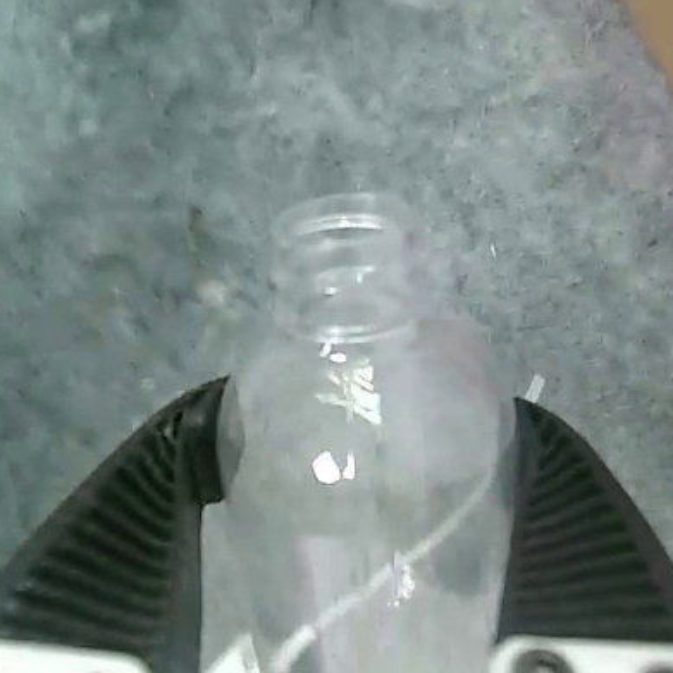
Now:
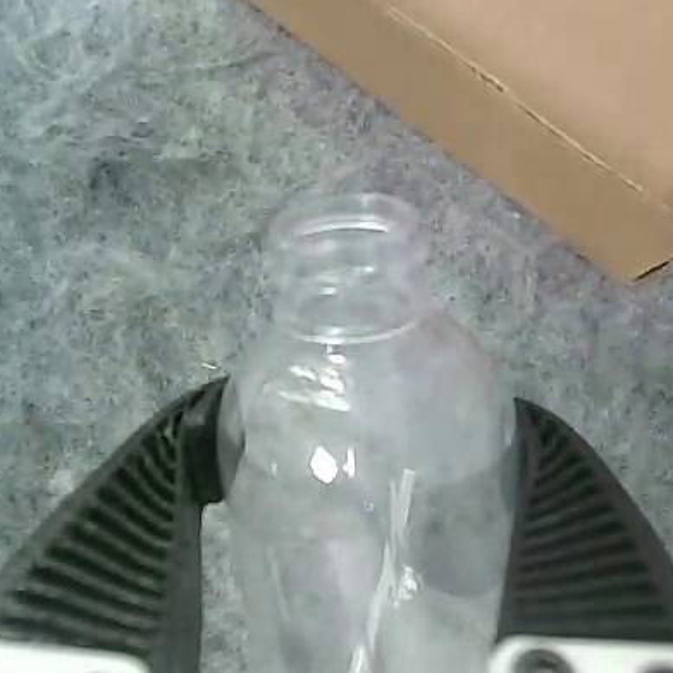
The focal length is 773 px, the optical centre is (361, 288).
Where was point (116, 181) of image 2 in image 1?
[336, 4]
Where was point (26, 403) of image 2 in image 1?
[193, 207]
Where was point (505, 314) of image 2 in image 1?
[664, 263]
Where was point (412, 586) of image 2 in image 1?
moved
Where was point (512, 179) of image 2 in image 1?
out of view
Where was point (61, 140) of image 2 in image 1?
out of view
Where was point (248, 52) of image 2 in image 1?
out of view
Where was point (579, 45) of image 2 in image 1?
out of view
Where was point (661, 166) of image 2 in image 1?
out of view
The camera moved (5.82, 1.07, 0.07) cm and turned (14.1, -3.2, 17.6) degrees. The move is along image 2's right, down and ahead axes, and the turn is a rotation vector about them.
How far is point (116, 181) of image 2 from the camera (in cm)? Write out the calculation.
Match in image 1: (336, 4)
Lens distortion: small
With the camera's turn undone = (336, 4) rotated by (-14.1, 3.2, -17.6) degrees = (327, 216)
Parallax in x = 327 - 116 = 211 px
Pixels from centre = 327 - 361 = -34 px
Depth = (focal length × move right - pixels from centre × move ahead) / parallax = (773 × 5.82 - (-34) × 0.07) / 211 = (4498.86 - (-2.38)) / 211 = 4501.24 / 211 = 21.3 cm
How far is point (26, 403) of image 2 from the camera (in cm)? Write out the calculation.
Match in image 1: (193, 207)
Lens distortion: small
With the camera's turn undone = (193, 207) rotated by (-14.1, 3.2, -17.6) degrees = (248, 444)
Parallax in x = 248 - 26 = 222 px
Pixels from centre = 248 - 361 = -113 px
Depth = (focal length × move right - pixels from centre × move ahead) / parallax = (773 × 5.82 - (-113) × 0.07) / 222 = (4498.86 - (-7.91)) / 222 = 4506.77 / 222 = 20.3 cm
